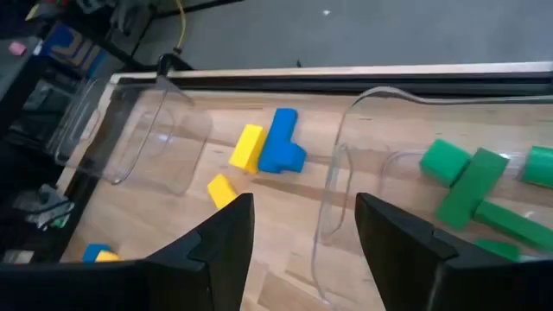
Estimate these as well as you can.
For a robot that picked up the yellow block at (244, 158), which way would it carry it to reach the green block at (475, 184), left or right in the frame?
right
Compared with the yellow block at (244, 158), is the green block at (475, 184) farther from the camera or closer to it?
closer
